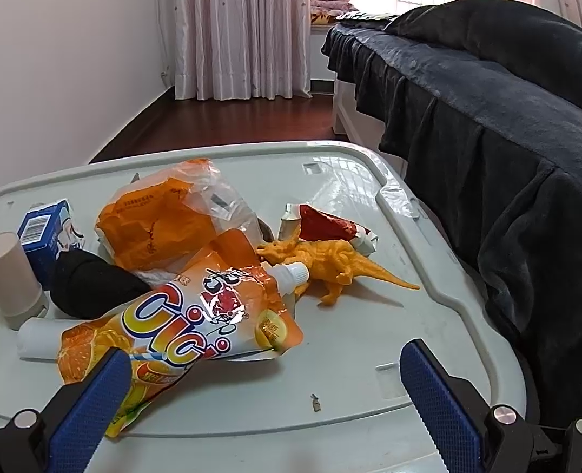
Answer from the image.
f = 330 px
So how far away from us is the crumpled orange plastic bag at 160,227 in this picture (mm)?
About 217mm.
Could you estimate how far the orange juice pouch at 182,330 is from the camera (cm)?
I'd estimate 16.7cm.
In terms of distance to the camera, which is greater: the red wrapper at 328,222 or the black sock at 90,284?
I think the red wrapper.
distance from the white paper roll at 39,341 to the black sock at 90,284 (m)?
roughly 0.066m
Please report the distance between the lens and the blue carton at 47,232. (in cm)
24.2cm, roughly.
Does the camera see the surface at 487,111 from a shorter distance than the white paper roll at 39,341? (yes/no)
No
